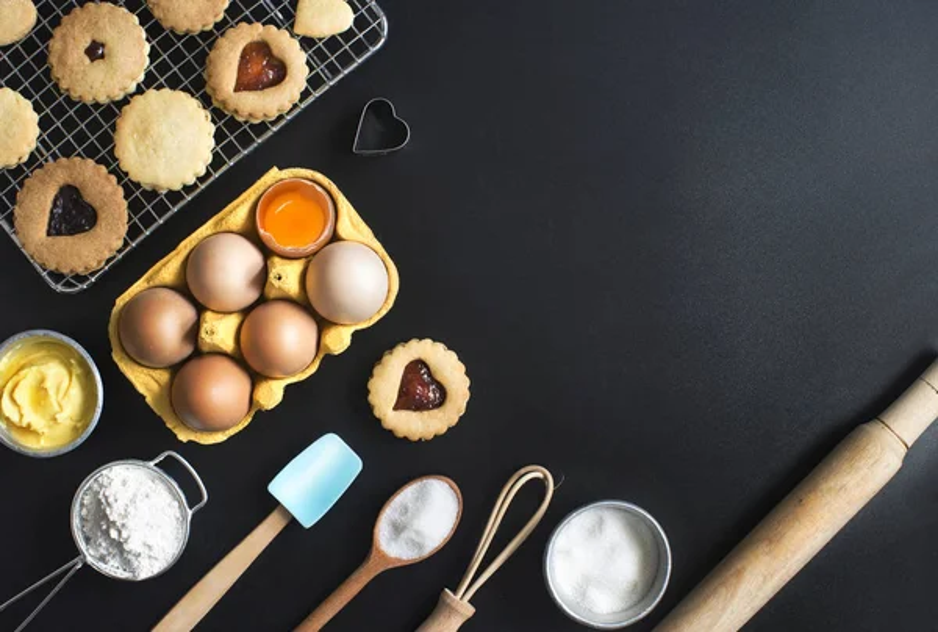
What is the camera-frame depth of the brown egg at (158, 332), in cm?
70.5
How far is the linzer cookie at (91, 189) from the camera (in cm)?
72.3
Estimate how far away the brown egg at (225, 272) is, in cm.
70.3
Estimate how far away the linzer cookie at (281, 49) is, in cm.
72.9
